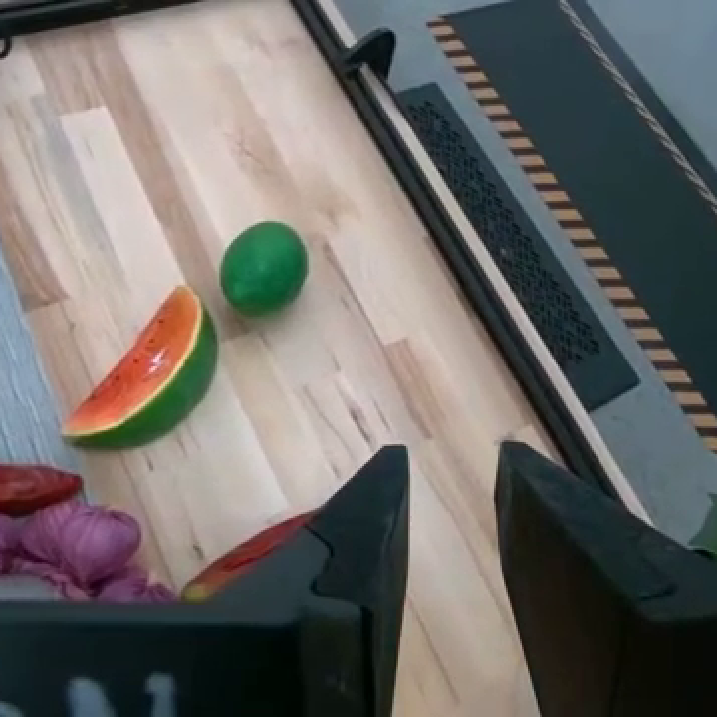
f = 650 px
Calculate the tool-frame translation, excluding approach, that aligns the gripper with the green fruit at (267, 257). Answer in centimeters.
To line the gripper up with the green fruit at (267, 257) in its own frame, it should move 11.0 centimeters left and 4.7 centimeters down.
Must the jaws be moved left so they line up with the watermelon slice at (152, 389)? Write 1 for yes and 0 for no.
1
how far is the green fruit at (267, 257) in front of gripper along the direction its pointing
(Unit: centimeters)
Along the gripper's pointing direction, the green fruit at (267, 257) lies ahead of the fingertips by 41.4 centimeters.
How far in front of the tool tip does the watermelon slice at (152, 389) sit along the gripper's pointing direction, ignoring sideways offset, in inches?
Looking down the gripper's axis, the fingertips are behind the watermelon slice at (152, 389) by 13.3 inches.
